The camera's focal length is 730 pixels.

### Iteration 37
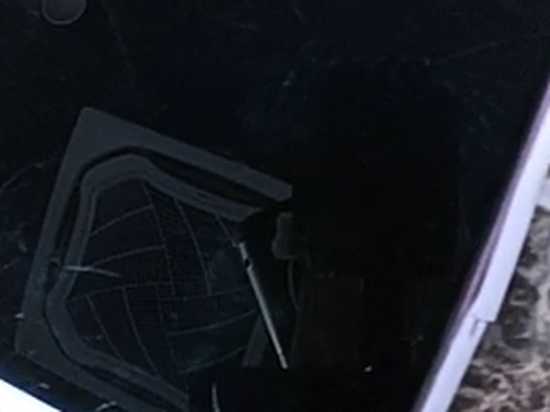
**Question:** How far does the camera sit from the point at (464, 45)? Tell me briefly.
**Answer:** Depth: 82 mm.


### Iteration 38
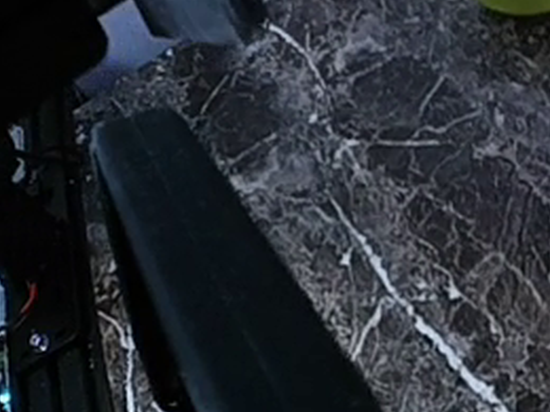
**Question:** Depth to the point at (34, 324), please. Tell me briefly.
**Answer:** Close to 503 mm.


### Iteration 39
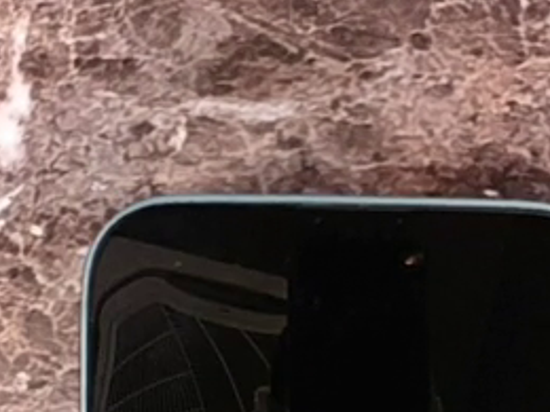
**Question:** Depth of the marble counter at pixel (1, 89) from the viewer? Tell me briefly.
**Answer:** I'd estimate 123 mm.


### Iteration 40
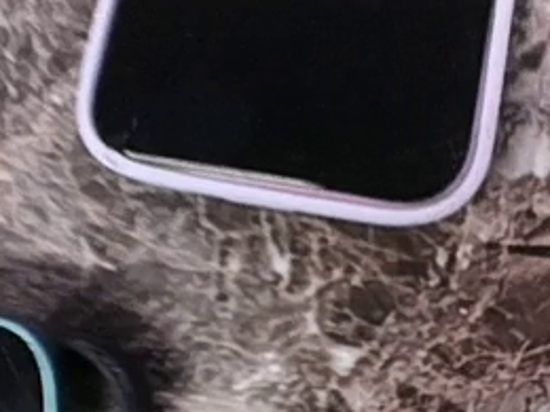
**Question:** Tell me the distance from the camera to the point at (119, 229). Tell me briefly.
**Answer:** 140 mm, roughly.


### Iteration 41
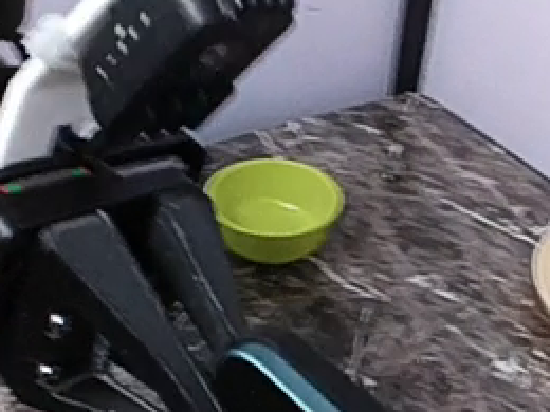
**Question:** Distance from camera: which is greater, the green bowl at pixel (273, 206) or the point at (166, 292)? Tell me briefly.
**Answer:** The green bowl at pixel (273, 206) lies farther out.

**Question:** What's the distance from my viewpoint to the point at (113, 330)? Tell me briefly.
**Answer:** The depth is 177 mm.

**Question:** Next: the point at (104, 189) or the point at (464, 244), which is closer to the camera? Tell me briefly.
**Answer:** I'd say the point at (104, 189).

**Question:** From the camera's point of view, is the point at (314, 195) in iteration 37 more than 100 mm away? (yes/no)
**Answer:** No

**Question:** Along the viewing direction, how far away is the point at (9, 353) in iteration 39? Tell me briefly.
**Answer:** 115 mm from the camera.

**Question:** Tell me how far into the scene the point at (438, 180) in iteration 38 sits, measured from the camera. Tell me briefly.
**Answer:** I'd say 425 mm.

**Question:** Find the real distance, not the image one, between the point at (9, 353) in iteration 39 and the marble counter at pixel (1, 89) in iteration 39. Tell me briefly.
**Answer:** 46 mm or so.

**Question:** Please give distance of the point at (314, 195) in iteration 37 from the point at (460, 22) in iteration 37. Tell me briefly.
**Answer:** I get 27 mm.

